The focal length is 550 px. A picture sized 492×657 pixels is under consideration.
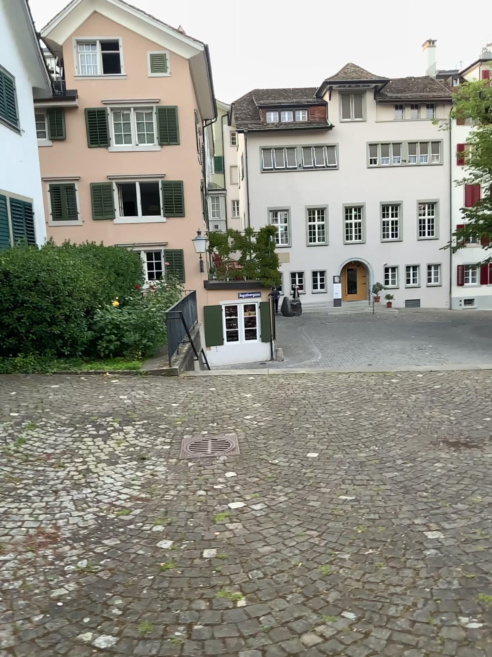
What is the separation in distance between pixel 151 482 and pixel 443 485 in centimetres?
228

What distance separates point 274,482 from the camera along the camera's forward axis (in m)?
4.38

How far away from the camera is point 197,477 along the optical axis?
14.9 feet

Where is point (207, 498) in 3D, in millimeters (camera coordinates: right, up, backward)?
(-296, -1282, -4090)

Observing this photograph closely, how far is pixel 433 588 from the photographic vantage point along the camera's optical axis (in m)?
2.77

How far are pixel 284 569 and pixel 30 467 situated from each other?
266 centimetres

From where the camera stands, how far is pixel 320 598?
2705 mm

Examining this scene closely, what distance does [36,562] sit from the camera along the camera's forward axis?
314 cm

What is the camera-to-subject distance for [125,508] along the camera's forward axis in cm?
391

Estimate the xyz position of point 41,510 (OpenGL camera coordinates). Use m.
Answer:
(-1.46, -1.30, -3.87)

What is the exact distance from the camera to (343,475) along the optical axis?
14.7 ft

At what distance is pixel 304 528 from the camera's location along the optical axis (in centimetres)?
351

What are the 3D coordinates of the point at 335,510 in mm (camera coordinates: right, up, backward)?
(613, -1272, -3775)

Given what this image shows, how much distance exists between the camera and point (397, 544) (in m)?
3.24
